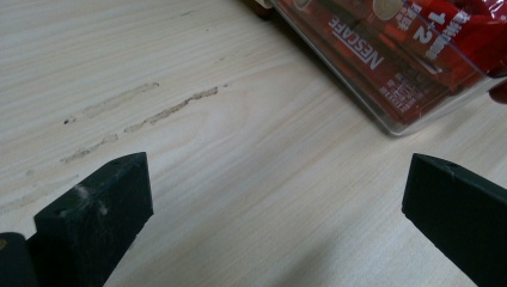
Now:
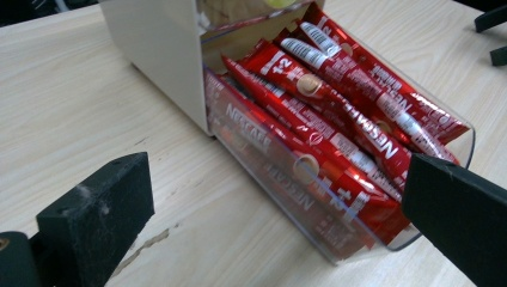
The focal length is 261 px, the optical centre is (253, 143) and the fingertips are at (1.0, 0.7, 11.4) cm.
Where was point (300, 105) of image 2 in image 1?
out of view
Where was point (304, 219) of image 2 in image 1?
[367, 82]
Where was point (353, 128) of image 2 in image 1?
out of view
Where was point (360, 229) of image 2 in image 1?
[450, 59]
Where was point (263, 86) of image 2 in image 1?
out of view
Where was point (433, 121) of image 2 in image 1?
out of view
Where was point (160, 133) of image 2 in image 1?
[207, 9]
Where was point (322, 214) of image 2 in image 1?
[390, 73]
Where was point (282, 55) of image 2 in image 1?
out of view
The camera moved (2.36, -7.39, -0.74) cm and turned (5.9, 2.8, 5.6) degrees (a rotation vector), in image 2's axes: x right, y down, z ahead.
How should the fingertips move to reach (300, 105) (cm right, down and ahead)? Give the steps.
Same point in image 1: out of view, so can't triangulate
Depth by eye ≈ 17.2 cm
Right of the camera = (x - centre x) · depth / focal length = (300 - 253) · 17.2 / 261 = 3.1 cm
Down from the camera = (y - centre y) · depth / focal length = (105 - 143) · 17.2 / 261 = -2.5 cm
Offset = (right, down, depth) - fingertips = (3.1, -2.5, 17.2) - (1.0, 0.7, 11.4) = (2.1, -3.2, 5.8) cm
Would the fingertips close on that exact spot? no
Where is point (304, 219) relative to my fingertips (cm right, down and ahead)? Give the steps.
Same point in image 1: (367, 82)
Lens distortion: small
With the camera's turn undone = (367, 82) rotated by (-5.9, -2.8, -5.6) degrees = (345, 101)
Parallax in y = 101 - 219 = -118 px
Pixels from centre = 101 - 143 = -42 px
Depth = (focal length · move down - pixels from centre · move ahead) / parallax = (261 · (-7.39) - (-42) · (-0.74)) / (-118) = (-1928.79 - 31.08) / (-118) = -1959.87 / (-118) = 16.6 cm
Right of the camera = (x - centre x) · depth / focal length = (304 - 253) · 16.6 / 261 = 3.2 cm
Down from the camera = (y - centre y) · depth / focal length = (219 - 143) · 16.6 / 261 = 4.8 cm
Offset = (right, down, depth) - fingertips = (3.2, 4.8, 16.6) - (1.0, 0.7, 11.4) = (2.2, 4.1, 5.2) cm
Would the fingertips close on that exact spot? no
